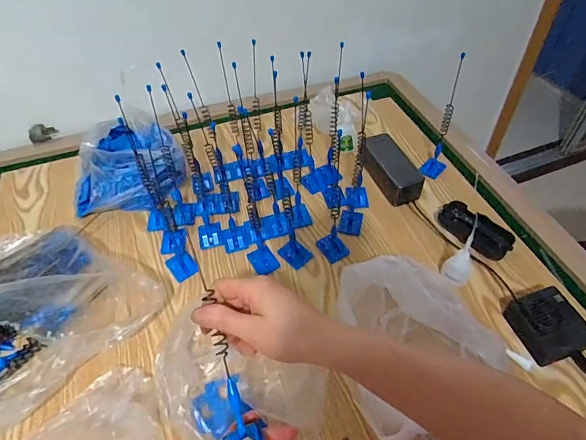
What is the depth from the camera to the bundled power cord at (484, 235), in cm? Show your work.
Opposite edges: (440, 207), (510, 251)
Real span across the line of sight ≈ 12.7 cm
Span in pixels = √((510 - 440)² + (251 - 207)²) = 83 px
Focal length ≈ 400 px
Distance from the camera = focal length · real span / span in pixels = 400 · 12.7 / 83 = 61.2 cm
